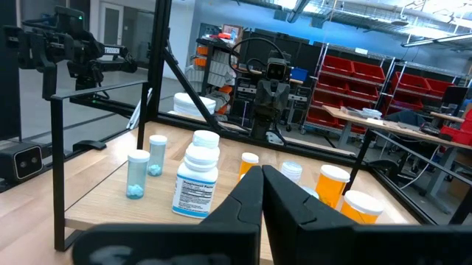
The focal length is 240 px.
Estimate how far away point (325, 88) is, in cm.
426.3
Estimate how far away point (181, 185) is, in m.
0.288
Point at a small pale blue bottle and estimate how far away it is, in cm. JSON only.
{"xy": [158, 140], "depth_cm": 36.2}
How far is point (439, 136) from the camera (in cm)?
258.9
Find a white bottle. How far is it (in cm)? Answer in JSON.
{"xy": [197, 171], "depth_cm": 28.1}
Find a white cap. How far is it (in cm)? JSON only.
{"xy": [366, 205], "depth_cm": 29.0}
